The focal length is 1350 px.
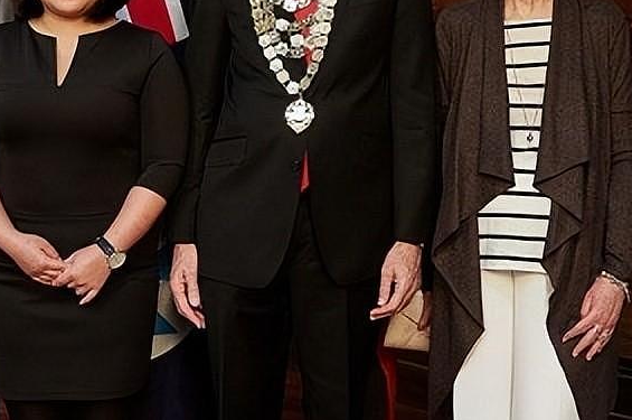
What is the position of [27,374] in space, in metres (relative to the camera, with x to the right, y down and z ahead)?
(-0.52, 0.30, 2.48)

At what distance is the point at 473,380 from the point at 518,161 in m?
0.41

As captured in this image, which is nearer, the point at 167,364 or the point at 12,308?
the point at 12,308

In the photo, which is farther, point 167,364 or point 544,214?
point 167,364

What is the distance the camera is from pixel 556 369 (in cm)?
243

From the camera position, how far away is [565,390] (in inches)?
95.7

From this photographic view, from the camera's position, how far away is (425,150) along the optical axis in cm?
244

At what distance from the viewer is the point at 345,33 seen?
2.42 meters

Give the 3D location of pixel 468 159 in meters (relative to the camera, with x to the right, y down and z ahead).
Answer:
(0.27, -0.09, 2.43)

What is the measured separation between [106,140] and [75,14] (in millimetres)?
243

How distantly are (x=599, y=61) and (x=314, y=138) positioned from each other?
53 cm

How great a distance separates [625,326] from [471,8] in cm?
197

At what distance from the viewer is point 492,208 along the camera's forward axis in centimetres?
244

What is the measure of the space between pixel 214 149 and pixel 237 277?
242 millimetres

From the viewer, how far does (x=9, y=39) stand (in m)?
2.48

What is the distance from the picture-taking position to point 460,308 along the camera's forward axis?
2.47 metres

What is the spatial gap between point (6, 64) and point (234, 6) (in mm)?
428

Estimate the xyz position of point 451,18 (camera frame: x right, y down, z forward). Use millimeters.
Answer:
(251, -355, 2487)

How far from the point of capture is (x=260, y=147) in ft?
8.03

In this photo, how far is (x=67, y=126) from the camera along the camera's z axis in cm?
242
